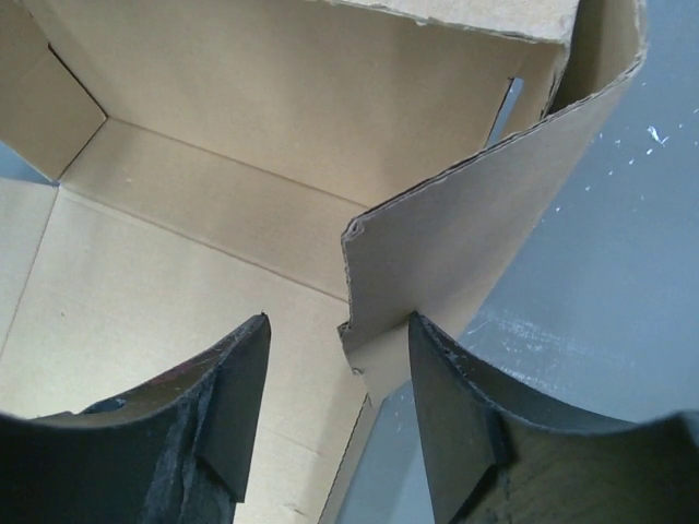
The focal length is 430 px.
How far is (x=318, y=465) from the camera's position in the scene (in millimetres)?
262

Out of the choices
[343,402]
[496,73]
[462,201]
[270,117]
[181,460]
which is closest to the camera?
[181,460]

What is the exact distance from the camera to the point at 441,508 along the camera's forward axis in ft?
0.34

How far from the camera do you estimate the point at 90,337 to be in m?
0.29

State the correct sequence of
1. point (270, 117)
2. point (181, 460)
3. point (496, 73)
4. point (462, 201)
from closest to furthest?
point (181, 460) < point (462, 201) < point (496, 73) < point (270, 117)

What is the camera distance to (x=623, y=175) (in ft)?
0.82

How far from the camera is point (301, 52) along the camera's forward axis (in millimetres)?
171

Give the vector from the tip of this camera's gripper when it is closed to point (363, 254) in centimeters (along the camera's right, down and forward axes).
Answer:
(0.7, -2.3, -4.3)

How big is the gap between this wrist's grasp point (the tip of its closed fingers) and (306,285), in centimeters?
12.4

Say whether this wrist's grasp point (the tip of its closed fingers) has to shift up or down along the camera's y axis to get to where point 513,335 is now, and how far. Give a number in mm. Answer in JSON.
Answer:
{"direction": "down", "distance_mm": 21}

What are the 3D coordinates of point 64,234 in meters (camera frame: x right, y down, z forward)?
(-0.201, -0.022, 0.300)

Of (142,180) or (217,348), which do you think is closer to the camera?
(217,348)

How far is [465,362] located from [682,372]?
213 mm

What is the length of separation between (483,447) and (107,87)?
29.3 centimetres

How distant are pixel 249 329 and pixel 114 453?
78 mm

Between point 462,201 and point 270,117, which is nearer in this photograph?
point 462,201

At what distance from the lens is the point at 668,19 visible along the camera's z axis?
251 mm

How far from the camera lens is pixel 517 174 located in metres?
0.11

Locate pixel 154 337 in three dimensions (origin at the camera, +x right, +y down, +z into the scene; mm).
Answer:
(-130, 48, 284)

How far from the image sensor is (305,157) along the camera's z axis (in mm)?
245

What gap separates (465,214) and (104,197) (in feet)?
0.90

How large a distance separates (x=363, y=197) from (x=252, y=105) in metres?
0.08

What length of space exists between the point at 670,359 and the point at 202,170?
1.006 ft

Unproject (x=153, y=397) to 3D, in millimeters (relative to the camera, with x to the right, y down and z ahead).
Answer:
(-36, 25, 79)

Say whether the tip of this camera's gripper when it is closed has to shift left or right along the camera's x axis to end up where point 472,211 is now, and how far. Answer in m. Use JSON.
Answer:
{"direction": "right", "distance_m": 0.037}

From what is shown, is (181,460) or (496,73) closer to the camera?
(181,460)

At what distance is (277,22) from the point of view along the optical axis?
162 mm
